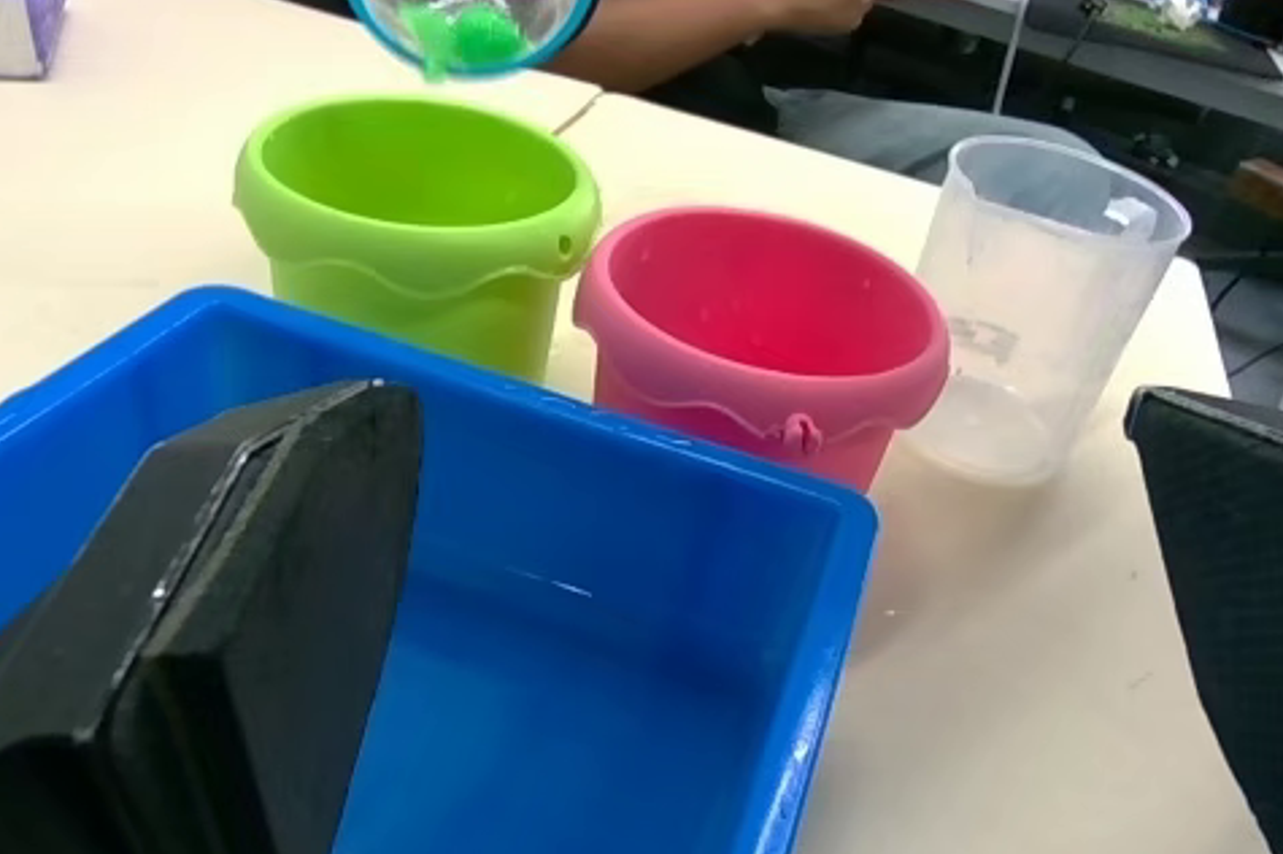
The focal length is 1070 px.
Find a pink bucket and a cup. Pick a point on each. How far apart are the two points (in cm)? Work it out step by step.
Pink bucket: at (749, 331), depth ≈ 38.8 cm
Cup: at (1054, 241), depth ≈ 39.3 cm
Gap in the image plane ≈ 11.8 cm
Depth gap = 39.3 - 38.8 = 0.5 cm
Straight-line distance = sqrt(gap in the image plane^2 + depth gap^2) = sqrt(11.8^2 + 0.5^2) = 11.8 cm
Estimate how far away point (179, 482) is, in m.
0.068
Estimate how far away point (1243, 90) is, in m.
1.031
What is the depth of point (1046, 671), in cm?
35.0
